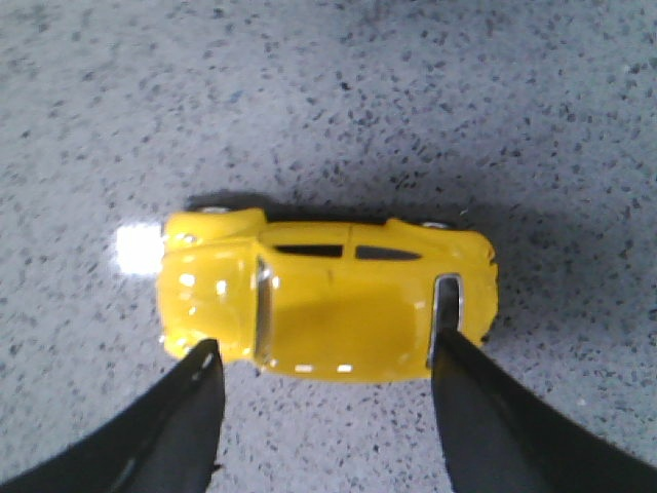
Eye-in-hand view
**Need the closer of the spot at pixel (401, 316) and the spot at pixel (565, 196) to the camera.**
The spot at pixel (401, 316).

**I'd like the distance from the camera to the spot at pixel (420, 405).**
177 millimetres.

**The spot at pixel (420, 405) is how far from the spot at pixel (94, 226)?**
127 millimetres.

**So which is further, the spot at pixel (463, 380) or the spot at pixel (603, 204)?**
The spot at pixel (603, 204).

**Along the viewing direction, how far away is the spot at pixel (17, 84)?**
165 millimetres.

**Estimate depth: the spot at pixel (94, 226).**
171 millimetres.

